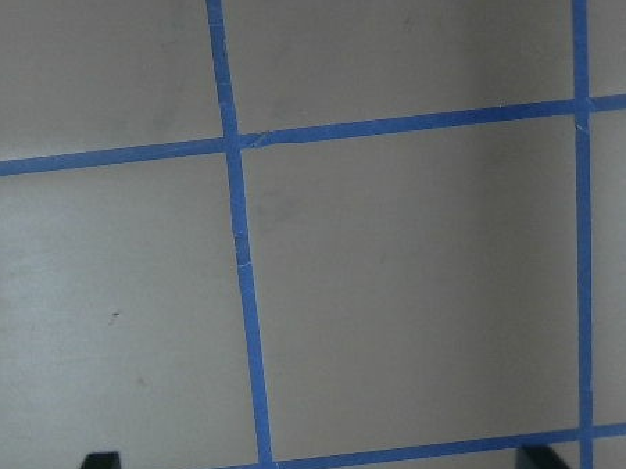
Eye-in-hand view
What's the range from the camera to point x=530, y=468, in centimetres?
14 cm or so.
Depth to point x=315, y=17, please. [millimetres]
Roughly 425 mm from the viewpoint.
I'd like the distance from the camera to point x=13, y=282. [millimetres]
Looks like 436 mm.
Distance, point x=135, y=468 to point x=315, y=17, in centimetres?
approx 34 cm
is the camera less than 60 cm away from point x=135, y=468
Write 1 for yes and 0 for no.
1
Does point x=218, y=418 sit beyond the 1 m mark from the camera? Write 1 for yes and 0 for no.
0
